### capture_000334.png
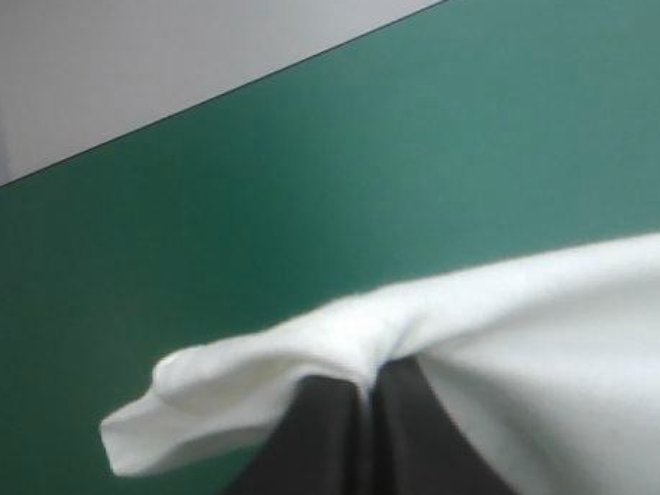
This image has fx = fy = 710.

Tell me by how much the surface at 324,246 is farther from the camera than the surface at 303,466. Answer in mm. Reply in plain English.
The surface at 324,246 is 422 millimetres farther back.

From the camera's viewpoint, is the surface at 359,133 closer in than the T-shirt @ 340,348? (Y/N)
N.

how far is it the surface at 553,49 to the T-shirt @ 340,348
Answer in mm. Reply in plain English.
Around 480 millimetres, point to point.

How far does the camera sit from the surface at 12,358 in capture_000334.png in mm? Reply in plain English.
Maybe 527 millimetres.

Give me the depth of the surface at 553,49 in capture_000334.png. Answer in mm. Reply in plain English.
531 millimetres from the camera.

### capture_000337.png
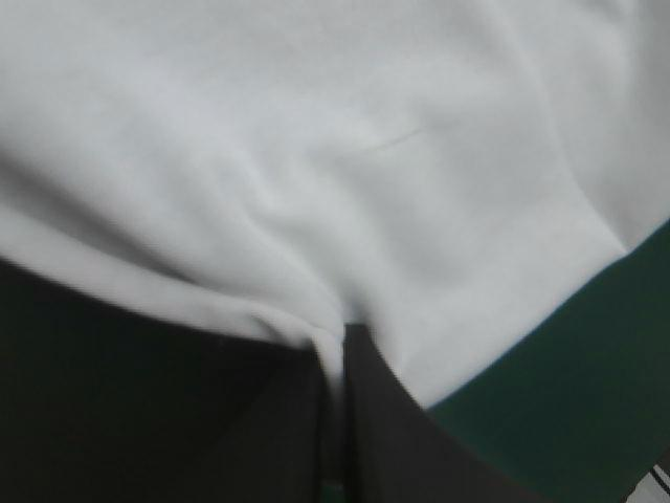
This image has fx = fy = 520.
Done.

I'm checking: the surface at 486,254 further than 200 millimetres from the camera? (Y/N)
N.

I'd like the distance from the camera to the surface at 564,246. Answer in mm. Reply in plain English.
Looks like 161 millimetres.

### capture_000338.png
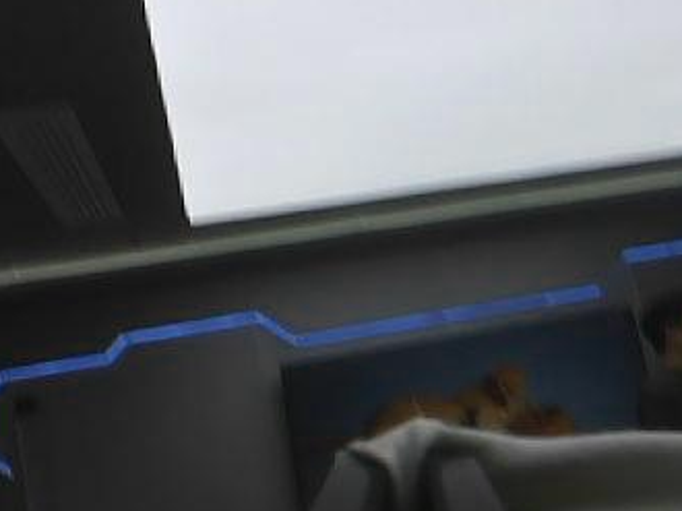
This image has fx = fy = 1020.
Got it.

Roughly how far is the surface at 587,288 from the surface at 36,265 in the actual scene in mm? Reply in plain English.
Around 1772 millimetres.

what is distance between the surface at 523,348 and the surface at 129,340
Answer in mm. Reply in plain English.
I'd say 1244 millimetres.

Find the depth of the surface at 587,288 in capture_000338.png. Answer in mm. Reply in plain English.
Roughly 3206 millimetres from the viewpoint.

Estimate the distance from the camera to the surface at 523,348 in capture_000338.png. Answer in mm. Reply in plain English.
3133 millimetres from the camera.

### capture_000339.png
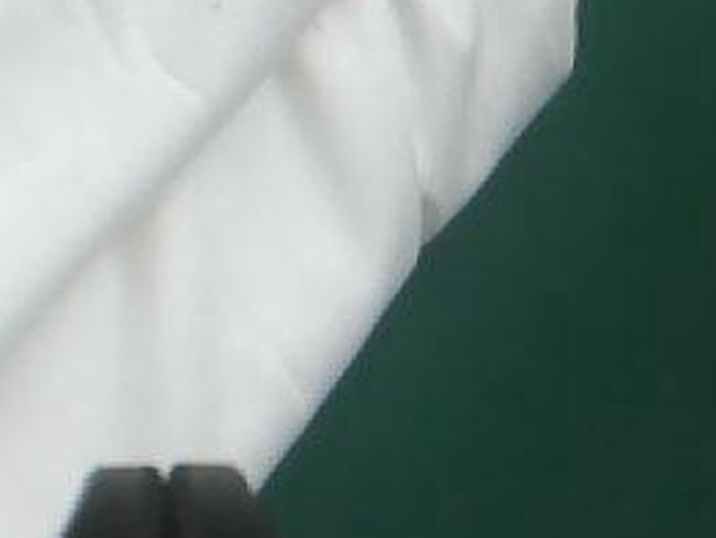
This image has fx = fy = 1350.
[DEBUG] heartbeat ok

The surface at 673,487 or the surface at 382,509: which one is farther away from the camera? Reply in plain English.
The surface at 673,487, it's more distant.

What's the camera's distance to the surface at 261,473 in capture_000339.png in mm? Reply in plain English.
Around 295 millimetres.

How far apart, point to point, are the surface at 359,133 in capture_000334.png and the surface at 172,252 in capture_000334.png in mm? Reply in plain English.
Around 165 millimetres, point to point.

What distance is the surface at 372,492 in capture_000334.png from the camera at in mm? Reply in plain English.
114 millimetres or so.

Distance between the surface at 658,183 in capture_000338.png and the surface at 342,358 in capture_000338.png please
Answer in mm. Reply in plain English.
Estimated: 1182 millimetres.

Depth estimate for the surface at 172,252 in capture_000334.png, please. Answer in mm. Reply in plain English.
Estimated at 536 millimetres.

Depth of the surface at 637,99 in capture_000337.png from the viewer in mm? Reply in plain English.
Maybe 156 millimetres.

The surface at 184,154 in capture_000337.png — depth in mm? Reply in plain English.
Maybe 99 millimetres.

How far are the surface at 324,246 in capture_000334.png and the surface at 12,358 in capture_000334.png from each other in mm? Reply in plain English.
Best guess: 235 millimetres.

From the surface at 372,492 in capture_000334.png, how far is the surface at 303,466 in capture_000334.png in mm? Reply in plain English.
35 millimetres or so.

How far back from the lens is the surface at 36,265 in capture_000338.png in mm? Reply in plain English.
Its depth is about 3370 millimetres.

